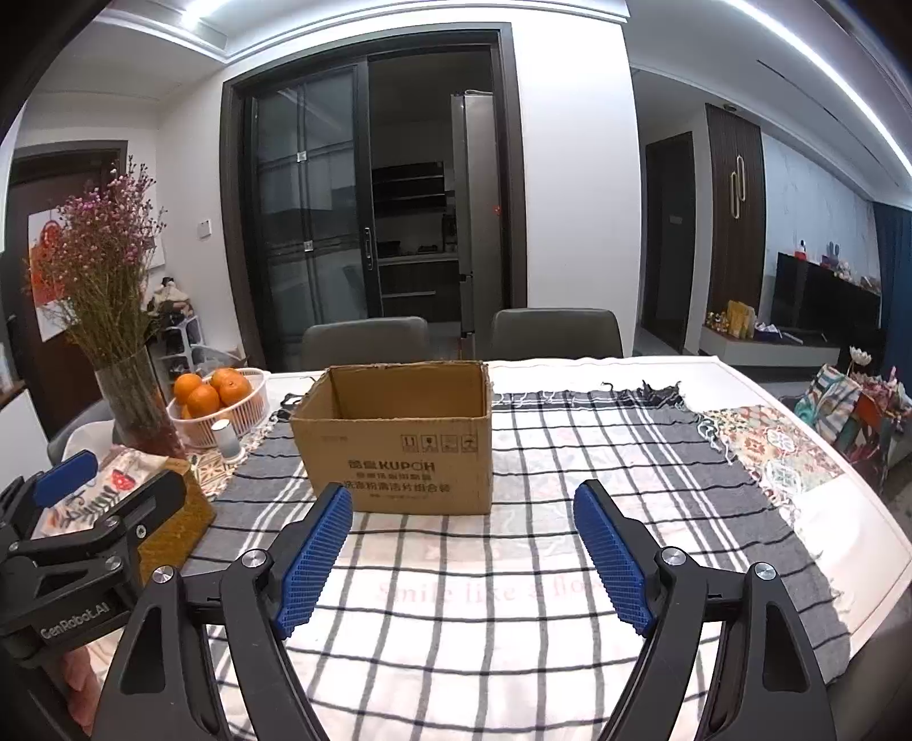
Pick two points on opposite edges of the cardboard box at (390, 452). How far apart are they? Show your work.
Real size ≈ 20.3 cm
Opposite edges: (390, 364), (391, 512)
Apparent size = sqrt((391 - 390)^2 + (512 - 364)^2) = 148 px
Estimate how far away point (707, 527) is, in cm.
35.2
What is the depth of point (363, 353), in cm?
89.9
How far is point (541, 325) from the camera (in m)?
0.92
